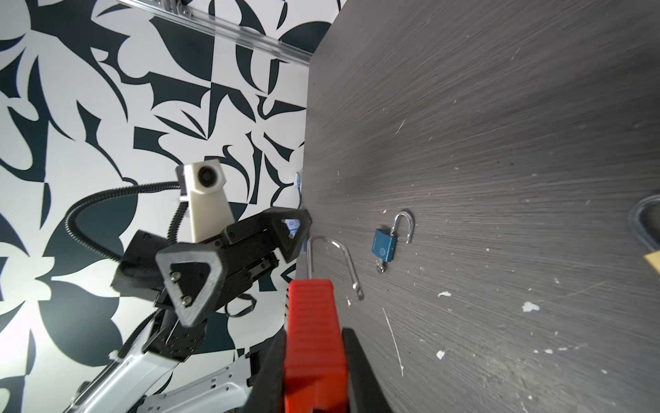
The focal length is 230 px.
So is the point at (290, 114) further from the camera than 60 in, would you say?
no
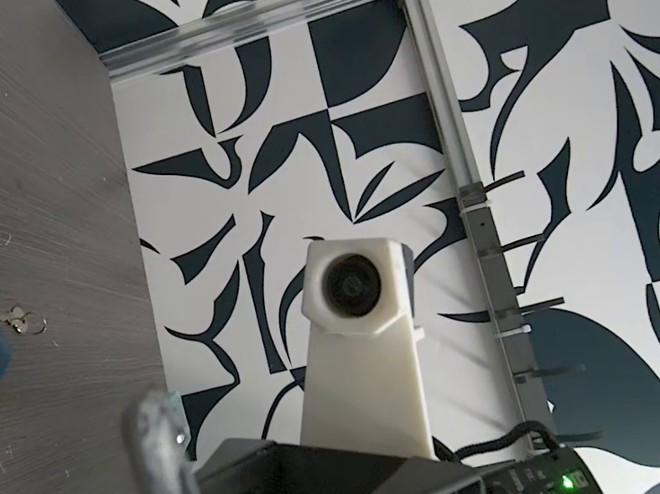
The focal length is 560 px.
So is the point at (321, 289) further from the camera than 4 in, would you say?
yes
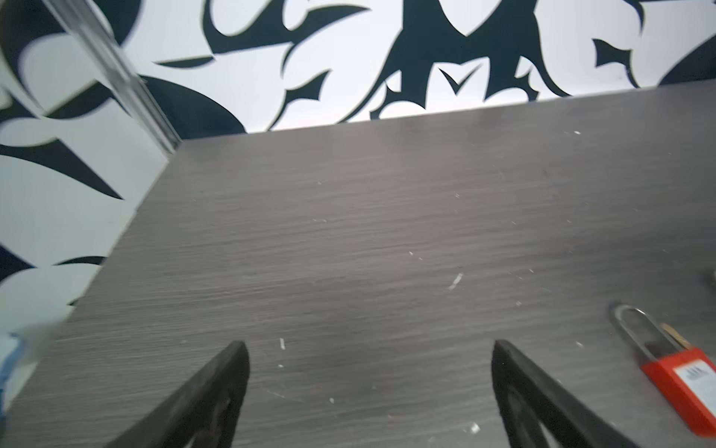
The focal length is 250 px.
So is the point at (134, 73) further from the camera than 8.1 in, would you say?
yes
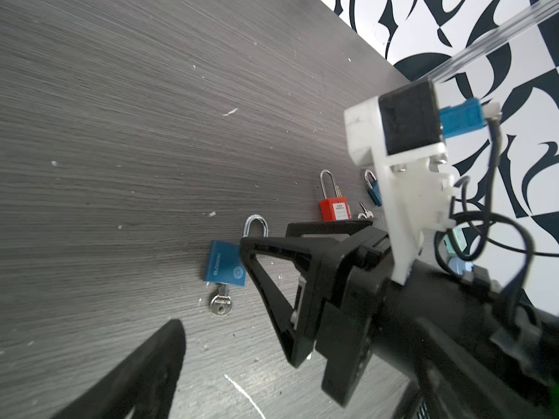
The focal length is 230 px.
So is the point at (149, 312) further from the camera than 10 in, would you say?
no
